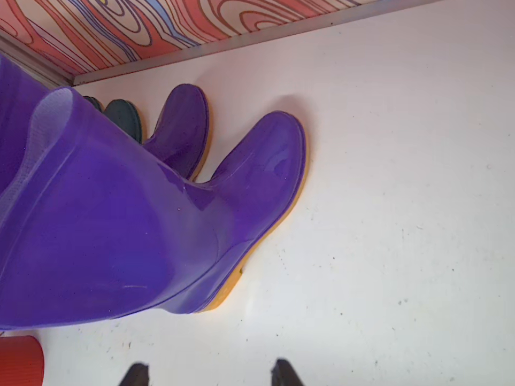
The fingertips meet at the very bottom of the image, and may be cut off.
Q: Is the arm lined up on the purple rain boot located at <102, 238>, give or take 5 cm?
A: No
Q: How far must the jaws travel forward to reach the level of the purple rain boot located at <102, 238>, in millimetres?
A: 156
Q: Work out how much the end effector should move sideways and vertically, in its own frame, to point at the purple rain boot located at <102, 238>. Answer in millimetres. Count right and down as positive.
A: (-82, 69)
